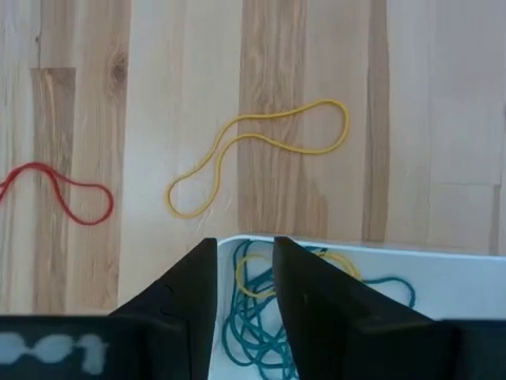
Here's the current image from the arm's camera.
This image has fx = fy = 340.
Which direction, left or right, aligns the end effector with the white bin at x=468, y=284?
Right for the white bin at x=468, y=284.
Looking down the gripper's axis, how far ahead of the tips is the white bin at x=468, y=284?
Approx. 3.8 inches.
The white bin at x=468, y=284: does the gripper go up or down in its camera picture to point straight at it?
Shift down.
